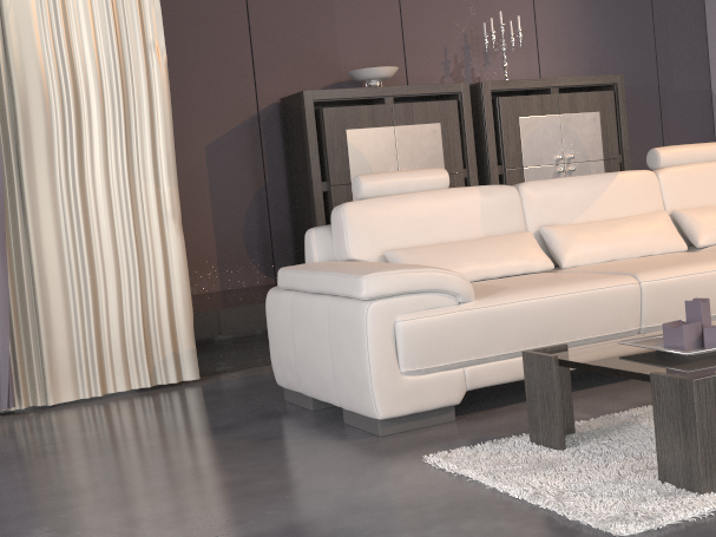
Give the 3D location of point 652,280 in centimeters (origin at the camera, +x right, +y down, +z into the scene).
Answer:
(106, 4, 374)

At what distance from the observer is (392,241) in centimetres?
405

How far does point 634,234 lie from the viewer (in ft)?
14.4

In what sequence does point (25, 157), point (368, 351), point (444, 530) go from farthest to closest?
1. point (25, 157)
2. point (368, 351)
3. point (444, 530)

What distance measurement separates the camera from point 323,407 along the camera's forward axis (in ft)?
12.8

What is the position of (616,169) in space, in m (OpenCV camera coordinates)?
(1.66, -0.64, 6.67)

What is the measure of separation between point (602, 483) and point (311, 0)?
4.28m

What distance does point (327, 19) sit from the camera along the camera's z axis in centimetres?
624

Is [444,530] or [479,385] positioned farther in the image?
[479,385]

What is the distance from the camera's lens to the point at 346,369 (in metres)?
3.45

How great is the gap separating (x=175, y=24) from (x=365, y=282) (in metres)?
3.11

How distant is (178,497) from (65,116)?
219 cm

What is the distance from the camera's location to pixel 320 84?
6.23m

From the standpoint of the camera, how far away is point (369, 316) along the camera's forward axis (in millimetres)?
3301

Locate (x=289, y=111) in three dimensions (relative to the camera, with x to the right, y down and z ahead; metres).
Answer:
(-0.39, -0.90, 5.98)

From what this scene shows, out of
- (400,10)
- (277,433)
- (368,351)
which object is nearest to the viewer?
(368,351)

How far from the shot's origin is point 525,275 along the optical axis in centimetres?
407

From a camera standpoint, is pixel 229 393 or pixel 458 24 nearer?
pixel 229 393

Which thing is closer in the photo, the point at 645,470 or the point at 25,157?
the point at 645,470

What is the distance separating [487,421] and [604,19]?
14.7 ft

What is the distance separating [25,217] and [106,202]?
1.15 feet

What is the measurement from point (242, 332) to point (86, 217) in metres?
0.94

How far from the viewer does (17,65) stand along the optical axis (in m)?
4.38
